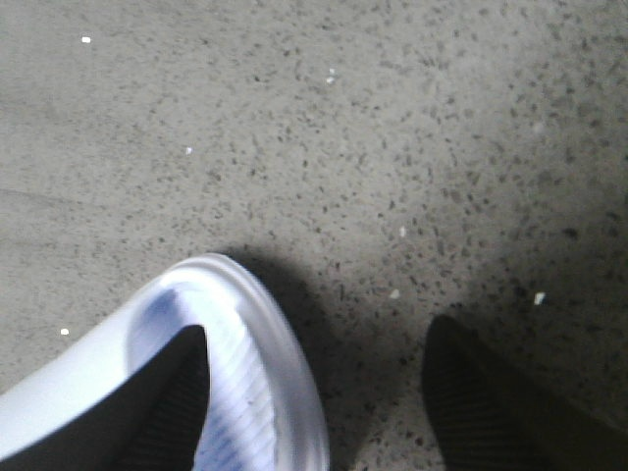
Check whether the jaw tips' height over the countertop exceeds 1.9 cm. Yes.
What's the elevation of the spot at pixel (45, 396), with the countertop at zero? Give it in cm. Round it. It's 5 cm up.
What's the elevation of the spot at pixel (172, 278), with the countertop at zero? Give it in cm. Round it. Its height is 3 cm.
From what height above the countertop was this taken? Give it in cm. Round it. The camera is at 12 cm.
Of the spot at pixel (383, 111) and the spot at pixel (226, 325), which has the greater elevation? The spot at pixel (226, 325) is higher.
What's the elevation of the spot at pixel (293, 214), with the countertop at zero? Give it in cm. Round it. It's 0 cm up.
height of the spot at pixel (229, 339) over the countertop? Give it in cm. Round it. It's 2 cm up.
